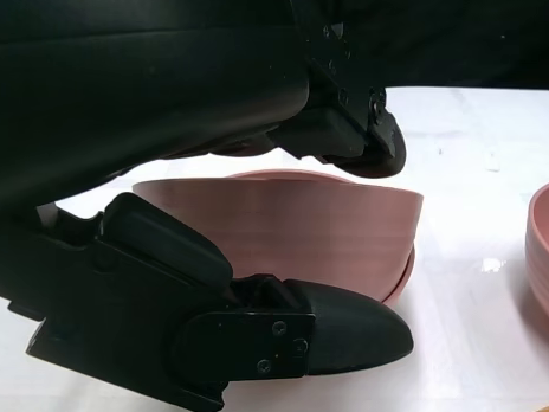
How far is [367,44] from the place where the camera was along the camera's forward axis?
2.610 ft

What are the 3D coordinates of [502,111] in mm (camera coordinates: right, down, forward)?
(240, -100, 479)

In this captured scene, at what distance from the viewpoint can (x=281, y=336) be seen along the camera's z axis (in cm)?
10.0

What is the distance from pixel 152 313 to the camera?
93mm

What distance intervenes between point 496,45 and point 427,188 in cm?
53.5

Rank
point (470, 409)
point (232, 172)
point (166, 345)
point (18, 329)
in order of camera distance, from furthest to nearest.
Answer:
point (232, 172) → point (18, 329) → point (470, 409) → point (166, 345)

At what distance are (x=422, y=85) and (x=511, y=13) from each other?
174 mm

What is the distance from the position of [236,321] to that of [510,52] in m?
0.82

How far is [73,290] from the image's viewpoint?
0.282 ft

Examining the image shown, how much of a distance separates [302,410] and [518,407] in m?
0.10

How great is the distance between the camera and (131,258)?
0.09 m

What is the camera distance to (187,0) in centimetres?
7.1

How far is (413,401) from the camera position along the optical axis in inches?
8.03

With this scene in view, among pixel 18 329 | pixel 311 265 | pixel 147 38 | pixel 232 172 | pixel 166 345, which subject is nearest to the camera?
pixel 147 38

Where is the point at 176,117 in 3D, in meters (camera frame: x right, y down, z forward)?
(-0.014, -0.013, 0.072)

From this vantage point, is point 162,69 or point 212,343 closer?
point 162,69

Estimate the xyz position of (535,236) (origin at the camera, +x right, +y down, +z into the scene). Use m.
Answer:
(0.124, 0.014, 0.213)

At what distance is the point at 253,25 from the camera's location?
0.08m

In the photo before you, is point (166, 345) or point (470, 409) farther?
point (470, 409)

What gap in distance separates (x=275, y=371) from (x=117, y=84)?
0.221 ft

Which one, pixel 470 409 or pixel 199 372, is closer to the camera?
pixel 199 372

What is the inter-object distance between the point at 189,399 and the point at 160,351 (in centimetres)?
1.4

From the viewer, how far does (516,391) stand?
8.07 inches
